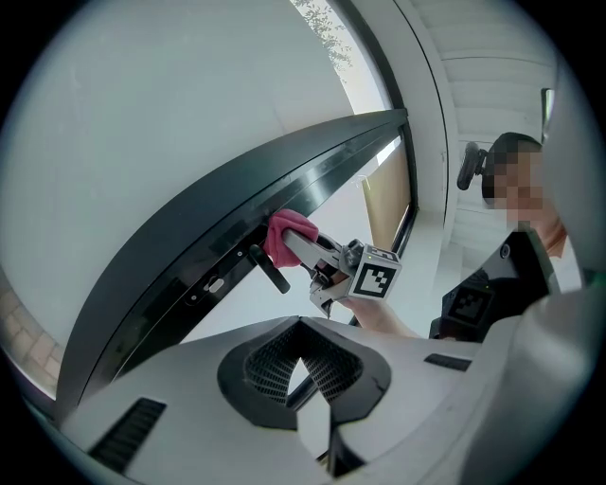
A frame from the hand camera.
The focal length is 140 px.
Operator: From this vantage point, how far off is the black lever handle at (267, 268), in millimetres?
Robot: About 240 millimetres.
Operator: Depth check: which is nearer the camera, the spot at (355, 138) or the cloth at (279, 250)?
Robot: The cloth at (279, 250).
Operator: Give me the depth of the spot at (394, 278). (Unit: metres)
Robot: About 0.186 metres.
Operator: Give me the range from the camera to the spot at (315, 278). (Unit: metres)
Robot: About 0.226 metres.
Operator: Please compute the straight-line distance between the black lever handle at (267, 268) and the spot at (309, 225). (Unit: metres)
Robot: About 0.102 metres.
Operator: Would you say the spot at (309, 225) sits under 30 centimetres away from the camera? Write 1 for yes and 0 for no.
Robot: 1
